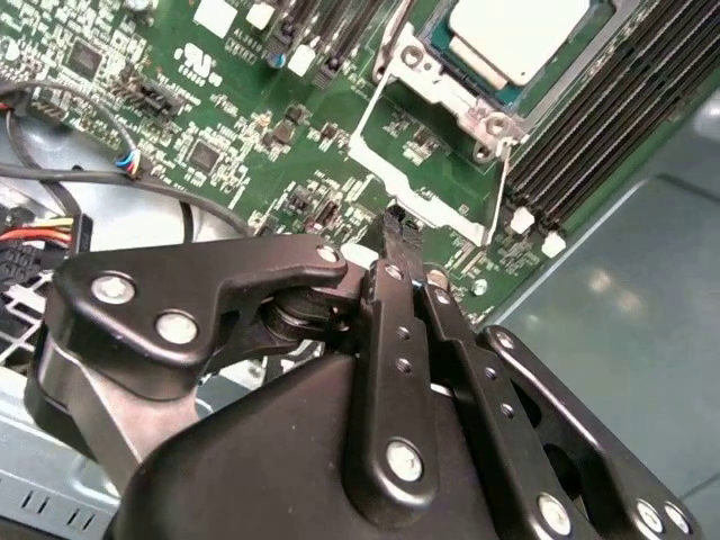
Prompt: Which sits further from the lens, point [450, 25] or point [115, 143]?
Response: Point [115, 143]

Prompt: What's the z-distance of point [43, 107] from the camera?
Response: Roughly 19 centimetres

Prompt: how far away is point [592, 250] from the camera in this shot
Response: Roughly 20 centimetres

